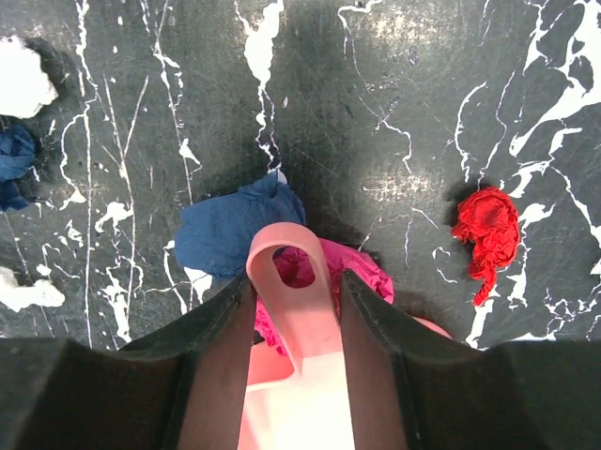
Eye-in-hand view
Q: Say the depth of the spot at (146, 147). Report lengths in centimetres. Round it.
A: 16 centimetres.
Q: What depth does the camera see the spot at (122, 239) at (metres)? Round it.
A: 0.18 metres.
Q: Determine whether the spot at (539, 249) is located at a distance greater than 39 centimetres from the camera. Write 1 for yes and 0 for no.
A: 0
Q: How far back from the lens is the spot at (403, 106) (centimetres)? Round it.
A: 15 centimetres.
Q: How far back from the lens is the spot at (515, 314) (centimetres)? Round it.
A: 19 centimetres.
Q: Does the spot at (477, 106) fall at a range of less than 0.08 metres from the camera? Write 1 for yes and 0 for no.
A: 0
